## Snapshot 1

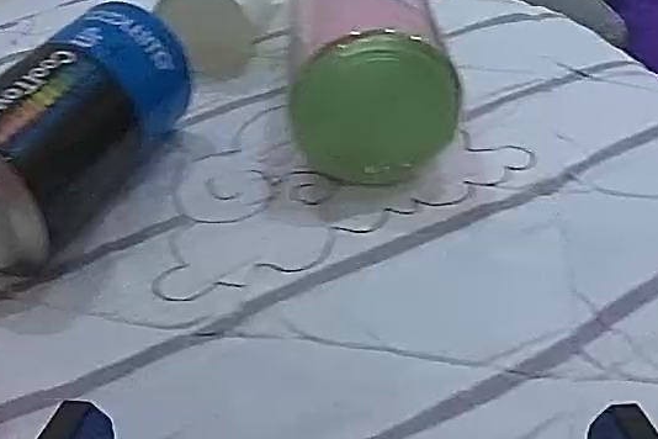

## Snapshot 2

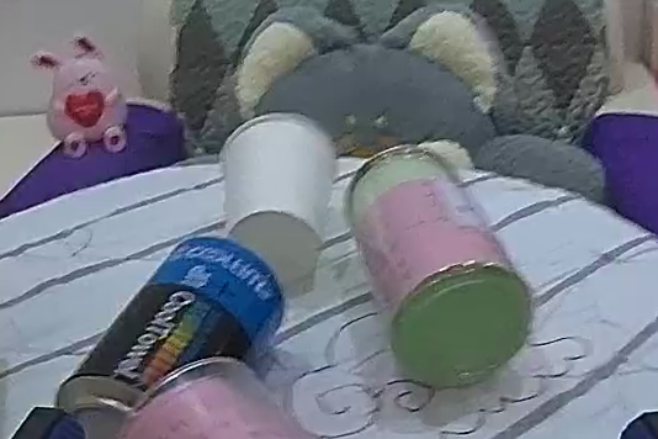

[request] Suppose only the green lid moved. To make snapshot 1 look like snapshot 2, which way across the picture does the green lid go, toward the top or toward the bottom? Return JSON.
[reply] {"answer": "toward the bottom"}
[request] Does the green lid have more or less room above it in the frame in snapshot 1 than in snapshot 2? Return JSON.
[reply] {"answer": "less"}
